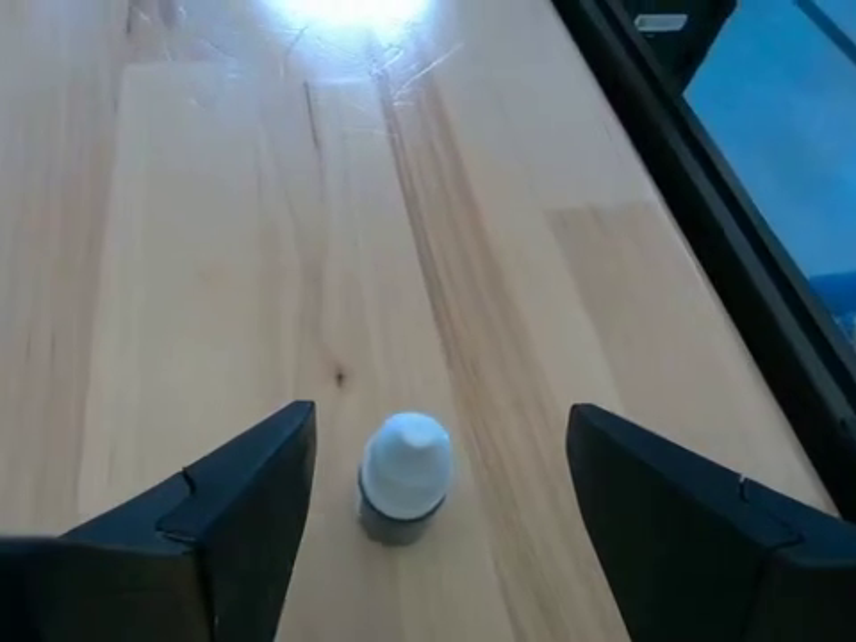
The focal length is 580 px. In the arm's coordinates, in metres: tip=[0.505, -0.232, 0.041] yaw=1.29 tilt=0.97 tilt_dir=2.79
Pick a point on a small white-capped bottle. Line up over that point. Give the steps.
Small white-capped bottle: pixel (403, 471)
Where the gripper would land: (440, 427)
Offset right in the image: about -0.007 m
Offset up in the image: about -0.009 m
Image right, in the arm's axes = (cos(yaw), sin(yaw)) = (cos(1.29), sin(1.29)) = (0.277, 0.961)
Image up, in the arm's axes = (-sin(yaw), cos(yaw)) = (-0.961, 0.277)
Move = offset right * image right + offset up * image up = -0.007 * (0.277, 0.961) + (-0.009) * (-0.961, 0.277) = (0.007, -0.009) m
Goal = tip + move = (0.505, -0.232) + (0.007, -0.009) = (0.512, -0.241) m
Length of the move = sqrt(0.007^2 + (-0.009)^2) = 0.011 m
Already lined up (within 0.02 m)? 0.011 < 0.02, so yes
